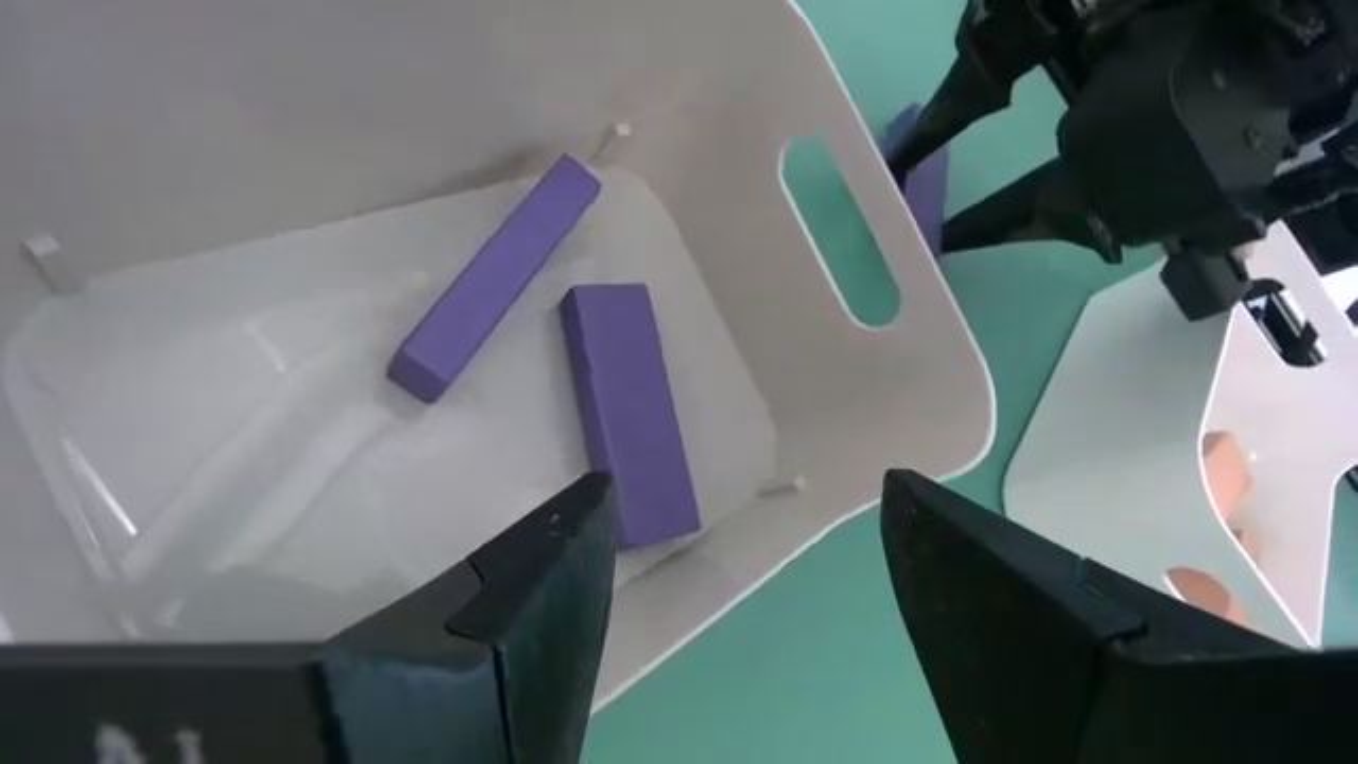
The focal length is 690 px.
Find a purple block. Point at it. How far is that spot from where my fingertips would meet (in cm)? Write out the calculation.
Where the fingertips would meet: pixel (748, 509), depth: about 11.0 cm
Purple block: pixel (455, 327), depth: about 16.3 cm
Forward = object depth - fingertip depth = 16.3 - 11.0 = 5.3 cm
Right of the fingertips: about -6.5 cm
Down from the fingertips: about -3.4 cm
Straight-line distance = sqrt(forward^2 + right^2 + down^2) = sqrt(5.3^2 + (-6.5)^2 + (-3.4)^2) = 9.0 cm
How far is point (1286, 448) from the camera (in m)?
0.341
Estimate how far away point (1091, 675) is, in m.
0.059
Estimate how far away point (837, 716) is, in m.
0.215
